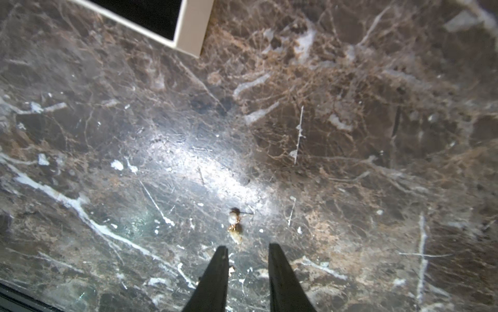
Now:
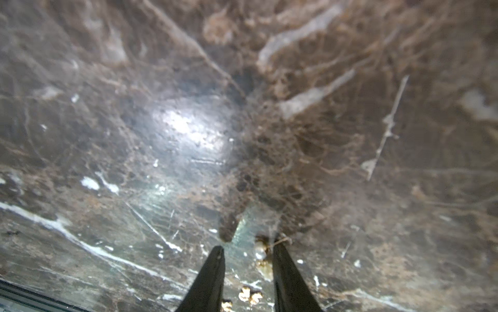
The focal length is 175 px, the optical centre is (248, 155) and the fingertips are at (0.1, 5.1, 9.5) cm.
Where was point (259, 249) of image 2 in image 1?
[232, 220]
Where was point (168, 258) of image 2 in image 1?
[162, 234]
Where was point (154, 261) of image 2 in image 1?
[149, 238]
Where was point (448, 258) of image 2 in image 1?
[352, 222]
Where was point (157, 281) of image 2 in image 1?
[148, 261]
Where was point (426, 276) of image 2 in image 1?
[344, 239]
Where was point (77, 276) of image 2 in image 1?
[72, 262]
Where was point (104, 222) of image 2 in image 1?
[118, 199]
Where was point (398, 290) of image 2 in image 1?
[330, 254]
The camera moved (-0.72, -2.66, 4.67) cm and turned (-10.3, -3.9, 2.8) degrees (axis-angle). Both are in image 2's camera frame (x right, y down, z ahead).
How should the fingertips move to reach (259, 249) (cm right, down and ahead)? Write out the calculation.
Match in image 1: (232, 220)
Lens distortion: small
Without the rotation = (232, 220) rotated by (10.3, 3.9, -2.8) degrees = (247, 186)
Parallax in y = 186 - 249 = -63 px
Pixels from centre = 186 - 155 = 31 px
Depth = (focal length × move down - pixels from centre × move ahead) / parallax = (175 × (-2.66) - 31 × 4.67) / (-63) = (-465.5 - 144.77) / (-63) = -610.27 / (-63) = 9.7 cm
Right of the camera ≈ 0.6 cm
Down from the camera ≈ 4.9 cm
Offset = (right, down, depth) - fingertips = (0.6, 4.9, 9.7) - (0.1, 5.1, 9.5) = (0.5, -0.2, 0.2) cm
If I closed now, would that point be between the fingertips? yes
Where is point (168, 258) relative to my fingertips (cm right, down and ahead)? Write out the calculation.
Match in image 1: (162, 234)
Lens distortion: small
Without the rotation = (162, 234) rotated by (10.3, 3.9, -2.8) degrees = (184, 200)
Parallax in y = 200 - 258 = -58 px
Pixels from centre = 200 - 155 = 45 px
Depth = (focal length × move down - pixels from centre × move ahead) / parallax = (175 × (-2.66) - 45 × 4.67) / (-58) = (-465.5 - 210.15) / (-58) = -675.65 / (-58) = 11.6 cm
Right of the camera ≈ -5.4 cm
Down from the camera ≈ 6.4 cm
Offset = (right, down, depth) - fingertips = (-5.4, 6.4, 11.6) - (0.1, 5.1, 9.5) = (-5.5, 1.3, 2.1) cm
If I closed now, would that point be between the fingertips? no
